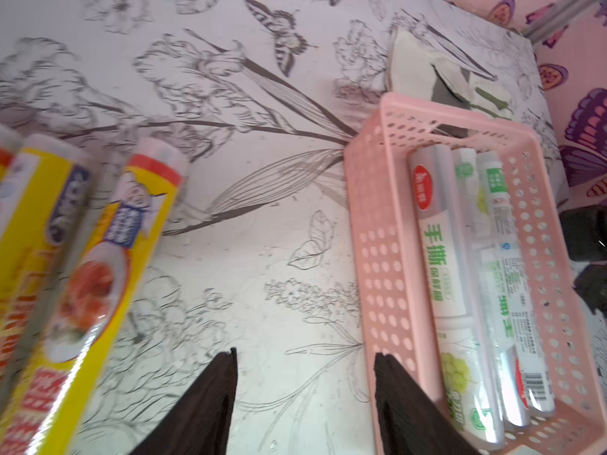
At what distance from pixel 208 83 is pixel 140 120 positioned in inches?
2.86

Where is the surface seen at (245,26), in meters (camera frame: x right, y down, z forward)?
(-0.064, -0.209, 0.281)

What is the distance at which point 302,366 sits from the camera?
241 mm

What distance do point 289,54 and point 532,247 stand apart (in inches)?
14.25

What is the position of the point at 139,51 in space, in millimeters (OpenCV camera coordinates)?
(-151, -153, 236)

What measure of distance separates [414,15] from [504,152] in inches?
9.83

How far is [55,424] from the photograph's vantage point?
0.490 ft

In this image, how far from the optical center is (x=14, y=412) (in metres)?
0.144

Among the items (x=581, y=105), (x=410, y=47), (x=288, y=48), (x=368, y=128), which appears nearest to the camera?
(x=368, y=128)

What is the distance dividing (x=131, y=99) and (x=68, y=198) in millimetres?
102

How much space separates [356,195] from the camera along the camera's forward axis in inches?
10.70

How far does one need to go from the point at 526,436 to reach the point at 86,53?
54.9 centimetres

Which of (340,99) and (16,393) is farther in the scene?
(340,99)

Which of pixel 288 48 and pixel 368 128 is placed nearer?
pixel 368 128

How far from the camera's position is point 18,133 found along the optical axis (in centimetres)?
19.5

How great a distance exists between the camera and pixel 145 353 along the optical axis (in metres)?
0.200

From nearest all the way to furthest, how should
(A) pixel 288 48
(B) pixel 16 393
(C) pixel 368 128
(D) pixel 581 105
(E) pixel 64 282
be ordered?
(B) pixel 16 393
(E) pixel 64 282
(C) pixel 368 128
(A) pixel 288 48
(D) pixel 581 105

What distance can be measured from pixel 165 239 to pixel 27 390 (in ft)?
0.367

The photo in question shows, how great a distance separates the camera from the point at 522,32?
54.4 cm

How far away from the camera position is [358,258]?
10.66 inches

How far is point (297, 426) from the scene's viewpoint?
0.230 metres

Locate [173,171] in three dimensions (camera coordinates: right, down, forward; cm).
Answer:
(-10.0, -4.0, 19.9)

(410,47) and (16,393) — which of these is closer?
(16,393)
